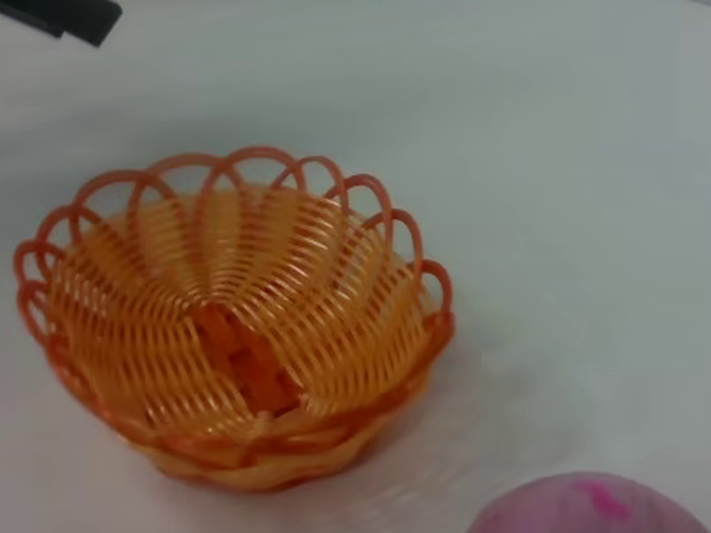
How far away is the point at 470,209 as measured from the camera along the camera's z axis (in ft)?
1.463

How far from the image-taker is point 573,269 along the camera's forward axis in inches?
15.56

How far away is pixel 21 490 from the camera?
0.323 m

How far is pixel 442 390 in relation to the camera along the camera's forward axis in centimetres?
34.1

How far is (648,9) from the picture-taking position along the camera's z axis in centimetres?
64.4

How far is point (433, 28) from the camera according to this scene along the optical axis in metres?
0.657

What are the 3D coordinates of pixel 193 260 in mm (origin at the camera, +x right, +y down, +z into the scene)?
(-61, -2, 402)

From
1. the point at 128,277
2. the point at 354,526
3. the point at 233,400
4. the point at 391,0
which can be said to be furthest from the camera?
the point at 391,0

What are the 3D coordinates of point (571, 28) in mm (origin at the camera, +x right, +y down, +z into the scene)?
(129, -142, 630)

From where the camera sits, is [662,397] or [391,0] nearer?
[662,397]

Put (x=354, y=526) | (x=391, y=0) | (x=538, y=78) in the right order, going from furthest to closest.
1. (x=391, y=0)
2. (x=538, y=78)
3. (x=354, y=526)

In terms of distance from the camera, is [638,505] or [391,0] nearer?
[638,505]

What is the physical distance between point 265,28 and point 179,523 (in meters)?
0.452

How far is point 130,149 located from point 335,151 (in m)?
0.108

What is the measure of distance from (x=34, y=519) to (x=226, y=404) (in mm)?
65

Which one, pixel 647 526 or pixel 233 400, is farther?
pixel 233 400

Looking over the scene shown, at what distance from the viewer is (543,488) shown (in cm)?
22.7

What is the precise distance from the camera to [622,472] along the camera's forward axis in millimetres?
300

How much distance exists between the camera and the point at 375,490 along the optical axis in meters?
0.305

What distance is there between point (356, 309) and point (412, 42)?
31.5 cm

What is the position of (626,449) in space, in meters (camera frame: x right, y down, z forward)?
(0.078, 0.053, 0.307)

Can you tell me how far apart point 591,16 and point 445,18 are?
9.1 centimetres

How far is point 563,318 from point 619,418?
57 mm
